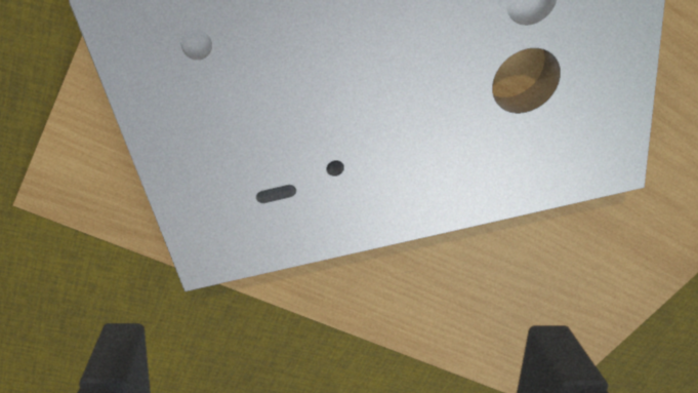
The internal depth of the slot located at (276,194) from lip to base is 0.4 inches.
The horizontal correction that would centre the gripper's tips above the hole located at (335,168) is 2.1 inches.
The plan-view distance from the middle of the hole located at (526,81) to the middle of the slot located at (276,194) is 4.2 inches.
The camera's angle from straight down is 33 deg.
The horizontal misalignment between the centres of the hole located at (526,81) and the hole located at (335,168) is 3.1 inches.
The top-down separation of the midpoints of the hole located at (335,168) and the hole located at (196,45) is 2.9 inches.
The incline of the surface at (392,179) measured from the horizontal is 0 deg.
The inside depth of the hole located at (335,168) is 0.5 inches.
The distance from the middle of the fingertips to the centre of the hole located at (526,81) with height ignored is 3.9 inches.
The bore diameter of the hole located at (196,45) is 0.4 inches.
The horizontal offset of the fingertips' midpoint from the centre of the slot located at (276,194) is 2.3 inches.
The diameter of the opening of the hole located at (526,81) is 1.0 inches.
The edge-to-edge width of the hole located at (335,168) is 0.3 inches.
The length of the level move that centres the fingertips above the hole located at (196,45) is 1.1 inches.
